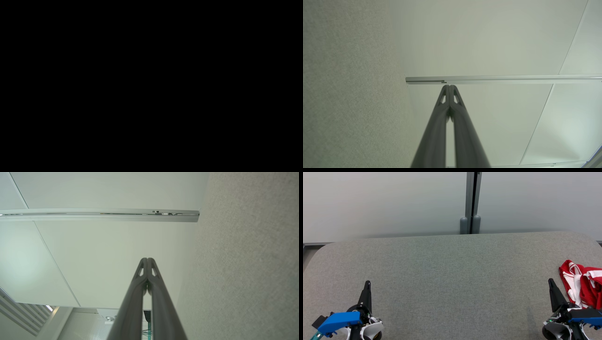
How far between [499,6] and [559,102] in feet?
2.414

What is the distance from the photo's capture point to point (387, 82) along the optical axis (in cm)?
27.8

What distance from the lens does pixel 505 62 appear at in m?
0.648

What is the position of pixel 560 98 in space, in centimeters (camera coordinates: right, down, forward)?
(71.5, 11.7, 73.9)

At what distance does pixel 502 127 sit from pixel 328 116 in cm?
92.7

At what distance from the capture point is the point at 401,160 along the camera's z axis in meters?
0.334

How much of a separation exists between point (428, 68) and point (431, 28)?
0.718 ft

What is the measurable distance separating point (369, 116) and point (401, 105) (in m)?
0.146

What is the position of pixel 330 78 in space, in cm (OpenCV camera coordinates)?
(-15.9, -0.3, 14.2)

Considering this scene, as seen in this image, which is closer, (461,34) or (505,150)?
(461,34)

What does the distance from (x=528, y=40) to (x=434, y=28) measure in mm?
496

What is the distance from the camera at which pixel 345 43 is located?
16.5cm

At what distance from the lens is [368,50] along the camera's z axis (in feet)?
0.702

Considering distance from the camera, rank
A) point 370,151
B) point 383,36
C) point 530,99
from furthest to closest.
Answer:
point 530,99
point 383,36
point 370,151

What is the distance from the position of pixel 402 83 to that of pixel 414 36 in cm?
34.5

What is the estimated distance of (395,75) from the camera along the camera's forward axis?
31.8cm

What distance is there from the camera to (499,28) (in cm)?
57.7

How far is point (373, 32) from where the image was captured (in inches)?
9.12

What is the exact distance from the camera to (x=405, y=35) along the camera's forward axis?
1.988 feet

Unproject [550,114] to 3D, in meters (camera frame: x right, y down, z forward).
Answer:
(0.690, 0.237, 0.788)

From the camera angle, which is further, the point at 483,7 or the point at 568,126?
the point at 568,126

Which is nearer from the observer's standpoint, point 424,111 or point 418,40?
point 418,40

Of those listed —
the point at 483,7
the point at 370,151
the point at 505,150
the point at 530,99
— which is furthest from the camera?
the point at 505,150
